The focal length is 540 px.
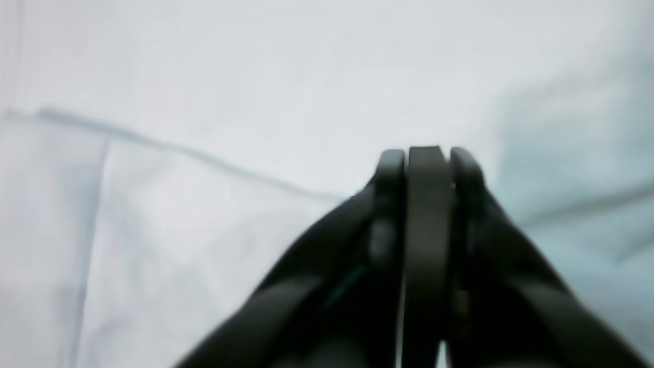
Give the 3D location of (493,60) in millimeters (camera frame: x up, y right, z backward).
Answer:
(50, 67, -209)

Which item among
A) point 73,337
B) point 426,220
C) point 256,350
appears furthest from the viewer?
point 73,337

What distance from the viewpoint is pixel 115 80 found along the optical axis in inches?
8.07

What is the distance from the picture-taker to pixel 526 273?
79mm

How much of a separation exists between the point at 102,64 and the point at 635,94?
0.20m

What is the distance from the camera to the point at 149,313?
19.8 centimetres

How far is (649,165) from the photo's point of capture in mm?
206

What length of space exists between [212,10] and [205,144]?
0.05 metres

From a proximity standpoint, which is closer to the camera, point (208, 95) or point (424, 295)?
point (424, 295)

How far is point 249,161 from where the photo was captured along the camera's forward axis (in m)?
0.20

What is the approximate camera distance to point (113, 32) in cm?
20.5

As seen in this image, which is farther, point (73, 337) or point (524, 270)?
point (73, 337)

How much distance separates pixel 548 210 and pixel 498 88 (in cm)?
5.4

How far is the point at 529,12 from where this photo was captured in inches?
8.25

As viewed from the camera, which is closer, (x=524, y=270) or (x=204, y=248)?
(x=524, y=270)

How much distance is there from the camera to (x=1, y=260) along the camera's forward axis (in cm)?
20.0

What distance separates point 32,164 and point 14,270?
1.41 inches

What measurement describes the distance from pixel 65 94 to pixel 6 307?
7.4 cm

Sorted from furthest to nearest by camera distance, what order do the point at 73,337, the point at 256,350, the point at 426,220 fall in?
the point at 73,337, the point at 426,220, the point at 256,350

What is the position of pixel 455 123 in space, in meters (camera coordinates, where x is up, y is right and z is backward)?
(0.024, 0.051, -0.209)

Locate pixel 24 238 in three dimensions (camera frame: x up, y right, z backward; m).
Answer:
(-0.019, -0.099, -0.200)

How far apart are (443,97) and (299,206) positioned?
0.230ft

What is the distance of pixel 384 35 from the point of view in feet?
0.69
